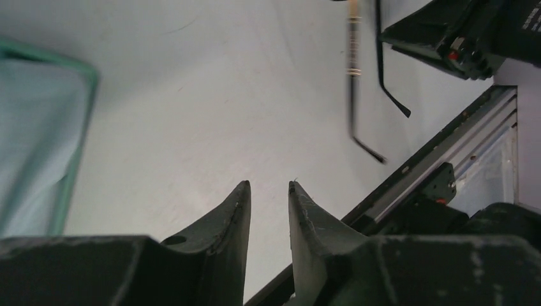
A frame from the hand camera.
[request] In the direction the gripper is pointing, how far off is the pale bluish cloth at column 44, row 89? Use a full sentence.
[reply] The pale bluish cloth at column 44, row 89 lies ahead of the gripper tips, along the gripper axis, by 6.7 centimeters.
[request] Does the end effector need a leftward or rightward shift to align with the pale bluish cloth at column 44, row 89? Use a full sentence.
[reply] The side of the gripper that the pale bluish cloth at column 44, row 89 is on is the left.
